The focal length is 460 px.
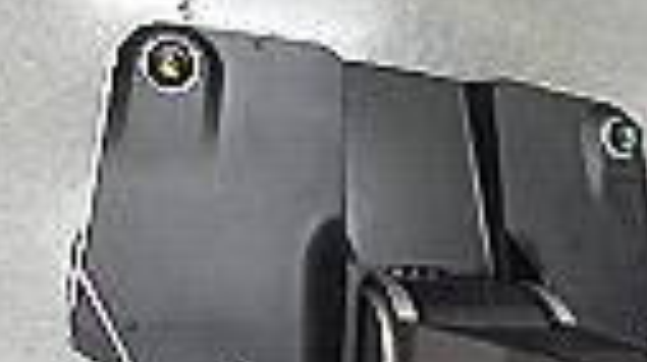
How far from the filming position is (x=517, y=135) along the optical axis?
0.548 metres

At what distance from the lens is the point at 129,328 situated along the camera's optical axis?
377 millimetres

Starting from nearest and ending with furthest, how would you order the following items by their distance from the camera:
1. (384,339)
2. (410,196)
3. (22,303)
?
(384,339), (410,196), (22,303)

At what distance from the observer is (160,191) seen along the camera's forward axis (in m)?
0.407

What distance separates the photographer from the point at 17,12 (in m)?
0.682

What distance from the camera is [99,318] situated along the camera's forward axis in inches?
14.95

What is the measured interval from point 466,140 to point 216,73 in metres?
0.309

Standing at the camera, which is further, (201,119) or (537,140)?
(537,140)

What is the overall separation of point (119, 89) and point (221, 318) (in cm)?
22.4

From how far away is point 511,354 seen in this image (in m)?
0.271

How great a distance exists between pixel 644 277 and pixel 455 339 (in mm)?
397

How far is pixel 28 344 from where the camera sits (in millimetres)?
644

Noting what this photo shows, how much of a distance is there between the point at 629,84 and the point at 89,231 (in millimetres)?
1109

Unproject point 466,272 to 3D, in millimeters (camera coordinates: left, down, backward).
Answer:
(-156, 101, -510)

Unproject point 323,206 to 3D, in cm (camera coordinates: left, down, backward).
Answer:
(0.0, 2.4, -44.1)

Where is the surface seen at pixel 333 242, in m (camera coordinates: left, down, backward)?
(-0.009, 0.057, -0.433)

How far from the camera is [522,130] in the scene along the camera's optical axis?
0.552 meters

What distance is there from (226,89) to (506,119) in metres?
0.328

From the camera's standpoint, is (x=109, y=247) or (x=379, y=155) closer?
(x=109, y=247)

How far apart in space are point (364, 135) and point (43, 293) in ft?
1.674

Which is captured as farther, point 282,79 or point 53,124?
point 53,124

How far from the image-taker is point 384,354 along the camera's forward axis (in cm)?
35.1

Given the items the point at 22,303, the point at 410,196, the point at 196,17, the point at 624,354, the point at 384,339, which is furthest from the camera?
the point at 196,17
